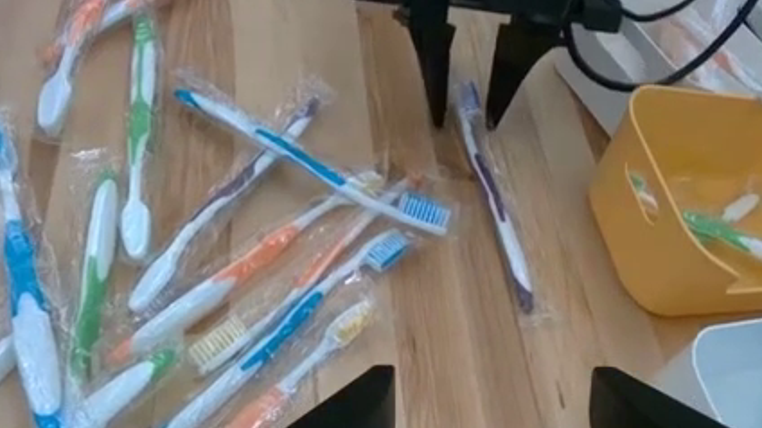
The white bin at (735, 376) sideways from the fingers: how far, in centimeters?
17.8 cm to the right

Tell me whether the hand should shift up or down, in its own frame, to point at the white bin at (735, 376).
down

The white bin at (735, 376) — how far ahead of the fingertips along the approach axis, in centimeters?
approx. 23.1 cm

